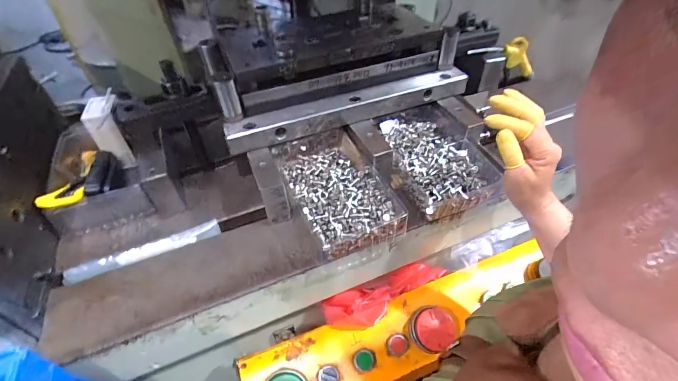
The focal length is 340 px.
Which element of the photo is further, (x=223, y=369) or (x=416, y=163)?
(x=223, y=369)

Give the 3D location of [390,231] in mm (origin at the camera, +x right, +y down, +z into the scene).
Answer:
(73, 57, 475)

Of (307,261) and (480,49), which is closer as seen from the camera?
(307,261)

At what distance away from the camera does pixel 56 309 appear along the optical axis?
407mm

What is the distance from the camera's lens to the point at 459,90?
23.22 inches

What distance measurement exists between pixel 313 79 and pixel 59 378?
46.5cm

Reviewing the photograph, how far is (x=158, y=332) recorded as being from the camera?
0.407m

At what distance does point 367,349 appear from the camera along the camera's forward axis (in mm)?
542

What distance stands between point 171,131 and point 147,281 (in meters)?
0.233

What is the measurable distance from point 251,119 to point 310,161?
0.116 meters

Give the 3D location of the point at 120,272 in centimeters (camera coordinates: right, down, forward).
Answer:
(-29.5, 11.1, 45.4)

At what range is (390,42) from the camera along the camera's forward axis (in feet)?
1.744

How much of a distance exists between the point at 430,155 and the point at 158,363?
1.636 ft

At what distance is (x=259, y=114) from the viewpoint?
50.8cm

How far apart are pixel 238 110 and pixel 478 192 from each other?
1.213 ft

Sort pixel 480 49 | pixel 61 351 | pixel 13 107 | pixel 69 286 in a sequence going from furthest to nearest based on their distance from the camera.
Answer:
pixel 480 49, pixel 13 107, pixel 69 286, pixel 61 351

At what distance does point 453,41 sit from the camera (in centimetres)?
56.1

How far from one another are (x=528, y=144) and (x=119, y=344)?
1.724ft

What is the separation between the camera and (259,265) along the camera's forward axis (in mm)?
454

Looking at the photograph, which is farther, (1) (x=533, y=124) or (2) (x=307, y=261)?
(2) (x=307, y=261)

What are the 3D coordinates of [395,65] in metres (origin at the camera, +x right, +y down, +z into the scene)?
(0.094, -0.206, 0.556)

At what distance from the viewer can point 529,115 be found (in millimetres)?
396

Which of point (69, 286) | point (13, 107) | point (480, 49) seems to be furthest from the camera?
point (480, 49)
